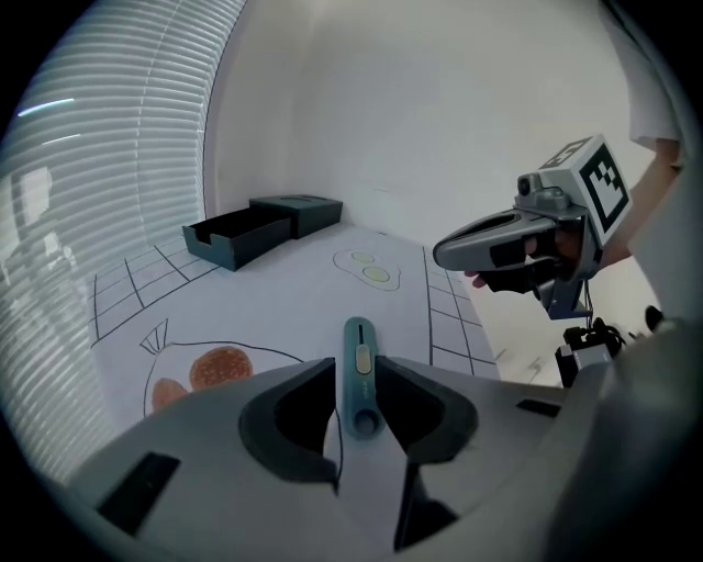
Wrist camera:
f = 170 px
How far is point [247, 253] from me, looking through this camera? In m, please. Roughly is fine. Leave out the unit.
0.22
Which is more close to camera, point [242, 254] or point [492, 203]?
point [242, 254]
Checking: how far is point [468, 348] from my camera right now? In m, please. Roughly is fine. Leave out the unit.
0.17
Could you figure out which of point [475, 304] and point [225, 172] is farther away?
point [475, 304]
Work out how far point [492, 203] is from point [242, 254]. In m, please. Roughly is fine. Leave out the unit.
0.61
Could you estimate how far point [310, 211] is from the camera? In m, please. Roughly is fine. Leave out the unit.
0.34
